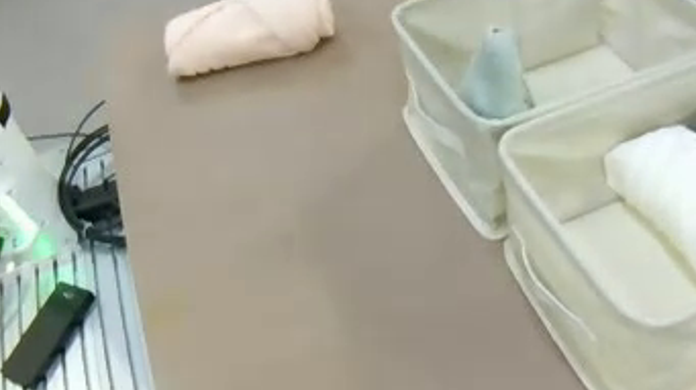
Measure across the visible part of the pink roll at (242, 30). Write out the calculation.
Physical size ≈ 21.7 cm
Edges: (165, 46), (331, 12)
Apparent size = √((331 − 165)² + (46 − 12)²) = 169 px
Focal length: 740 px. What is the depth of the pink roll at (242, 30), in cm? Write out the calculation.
Distance = focal length × physical size ÷ apparent size = 740 × 21.7 ÷ 169 = 95.0 cm
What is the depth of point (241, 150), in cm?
82.9
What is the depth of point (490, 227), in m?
0.691
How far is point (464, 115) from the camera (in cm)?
60.9
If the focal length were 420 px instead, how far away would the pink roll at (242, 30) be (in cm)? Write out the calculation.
Distance = focal length × physical size ÷ apparent size = 420 × 21.7 ÷ 169 = 53.9 cm
